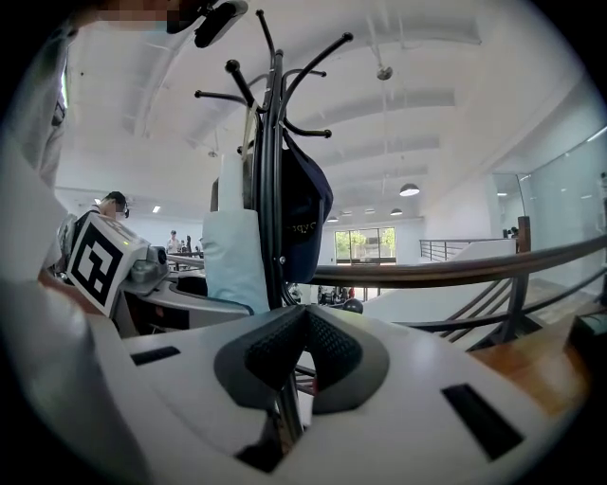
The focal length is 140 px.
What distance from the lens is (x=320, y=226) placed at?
253 mm

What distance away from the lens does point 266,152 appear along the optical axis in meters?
0.222

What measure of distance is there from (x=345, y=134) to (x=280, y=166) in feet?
12.511

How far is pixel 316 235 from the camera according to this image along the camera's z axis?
9.98 inches

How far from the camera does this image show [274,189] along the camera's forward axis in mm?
226

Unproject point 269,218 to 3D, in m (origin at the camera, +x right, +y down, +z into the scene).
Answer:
(-0.056, -0.036, 0.226)

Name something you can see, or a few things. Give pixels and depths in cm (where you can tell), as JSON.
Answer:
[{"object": "curved handrail", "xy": [454, 267]}, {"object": "dark blue cap", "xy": [305, 204], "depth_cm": 24.9}]

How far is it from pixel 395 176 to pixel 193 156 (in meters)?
6.012

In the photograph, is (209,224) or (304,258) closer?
(209,224)

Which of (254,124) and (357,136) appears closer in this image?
(254,124)

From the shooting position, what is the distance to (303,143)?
132.18 inches

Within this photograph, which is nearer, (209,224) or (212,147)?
(209,224)

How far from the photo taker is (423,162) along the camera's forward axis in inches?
125.95

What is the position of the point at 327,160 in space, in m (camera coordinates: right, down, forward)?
(0.680, -2.391, 3.928)

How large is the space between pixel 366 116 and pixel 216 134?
3297mm

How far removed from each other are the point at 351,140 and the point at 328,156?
0.834m

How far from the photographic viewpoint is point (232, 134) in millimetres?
2562

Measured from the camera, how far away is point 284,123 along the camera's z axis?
0.789 feet
